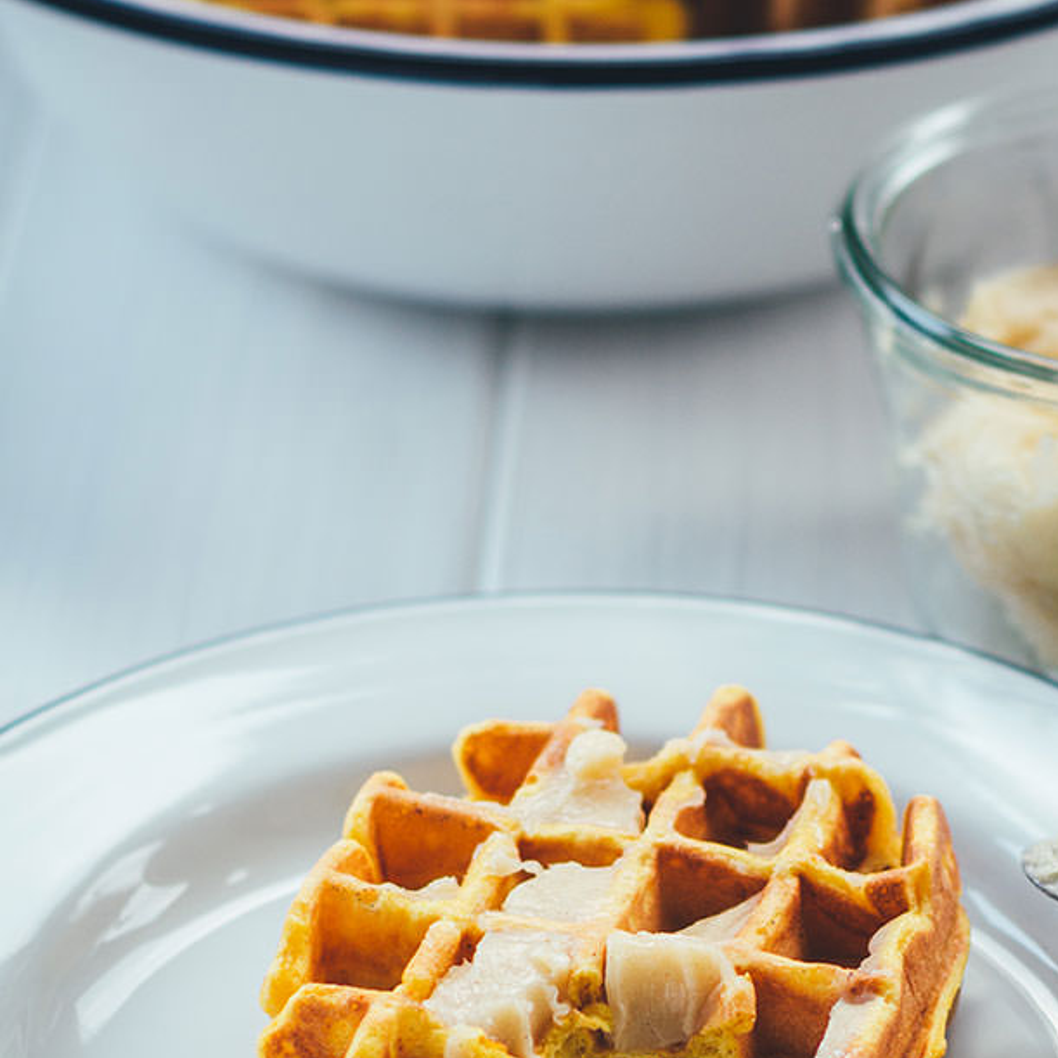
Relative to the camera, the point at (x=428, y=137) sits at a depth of 25.5 in.
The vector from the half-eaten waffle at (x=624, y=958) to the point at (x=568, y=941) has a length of 0.4 in.
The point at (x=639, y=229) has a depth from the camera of 26.4 in.
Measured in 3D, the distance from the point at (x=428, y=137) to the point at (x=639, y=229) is 1.7 in.
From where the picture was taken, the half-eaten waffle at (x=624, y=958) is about 20.0 in away.
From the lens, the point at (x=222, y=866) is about 22.0 in away.
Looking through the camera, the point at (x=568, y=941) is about 20.3 in away.
